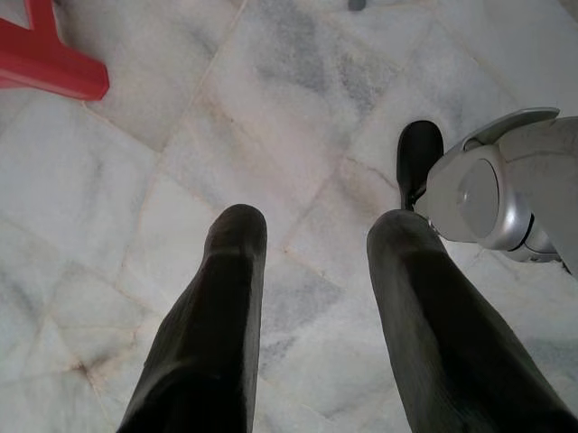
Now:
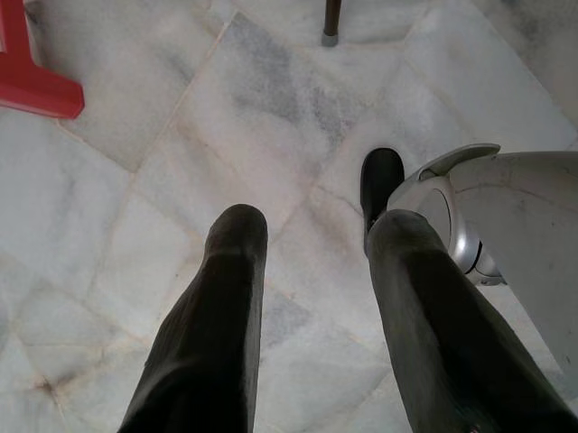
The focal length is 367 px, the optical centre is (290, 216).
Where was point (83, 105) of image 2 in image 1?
[108, 86]
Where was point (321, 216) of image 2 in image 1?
[351, 190]
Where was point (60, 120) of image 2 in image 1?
[86, 102]
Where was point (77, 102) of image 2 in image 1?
[102, 82]
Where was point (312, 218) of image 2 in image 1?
[342, 192]
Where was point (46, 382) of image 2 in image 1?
[81, 364]
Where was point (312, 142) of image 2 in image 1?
[341, 112]
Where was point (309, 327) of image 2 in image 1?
[341, 305]
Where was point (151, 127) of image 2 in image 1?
[175, 105]
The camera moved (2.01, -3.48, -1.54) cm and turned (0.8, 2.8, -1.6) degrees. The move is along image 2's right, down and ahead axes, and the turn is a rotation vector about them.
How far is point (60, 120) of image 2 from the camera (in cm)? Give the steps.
Same point in image 1: (86, 102)
Lens distortion: small
Without the rotation = (86, 102) rotated by (-0.8, -2.8, 1.6) degrees = (66, 98)
Disparity in y = 98 - 120 = -22 px
Pixels from centre = 98 - 216 = -118 px
Depth = (focal length * move down - pixels from centre * move ahead) / disparity = (367 * (-3.48) - (-118) * (-1.54)) / (-22) = (-1277.16 - 181.72) / (-22) = -1458.88 / (-22) = 66.3 cm
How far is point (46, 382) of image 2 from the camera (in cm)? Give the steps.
Same point in image 1: (81, 364)
Lens distortion: small
Without the rotation = (81, 364) rotated by (-0.8, -2.8, 1.6) degrees = (51, 368)
Disparity in y = 368 - 382 = -14 px
Pixels from centre = 368 - 216 = 152 px
Depth = (focal length * move down - pixels from centre * move ahead) / disparity = (367 * (-3.48) - 152 * (-1.54)) / (-14) = (-1277.16 - (-234.08)) / (-14) = -1043.08 / (-14) = 74.5 cm
